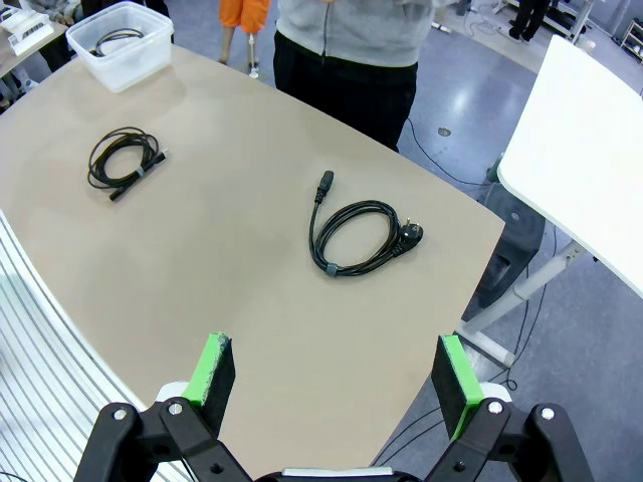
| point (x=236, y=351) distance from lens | 0.471 m |
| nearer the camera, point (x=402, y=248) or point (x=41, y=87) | Point (x=402, y=248) |
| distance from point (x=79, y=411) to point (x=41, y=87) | 0.880 m |
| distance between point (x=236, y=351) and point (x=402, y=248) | 0.287 m |
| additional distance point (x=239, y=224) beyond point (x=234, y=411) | 0.131 m |
